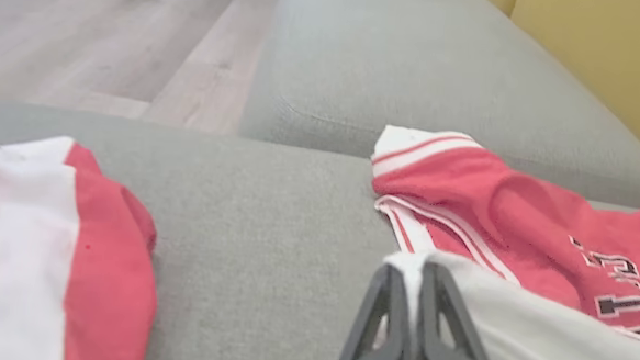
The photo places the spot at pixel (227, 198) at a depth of 0.35m.
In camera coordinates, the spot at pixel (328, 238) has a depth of 0.32m.
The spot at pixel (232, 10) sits 2.08m from the camera.
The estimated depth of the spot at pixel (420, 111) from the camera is 0.62m.
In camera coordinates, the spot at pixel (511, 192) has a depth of 0.33m.
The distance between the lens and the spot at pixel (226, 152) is 0.40m.
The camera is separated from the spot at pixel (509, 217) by 0.32m.
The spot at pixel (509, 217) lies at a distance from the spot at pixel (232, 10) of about 1.91m.
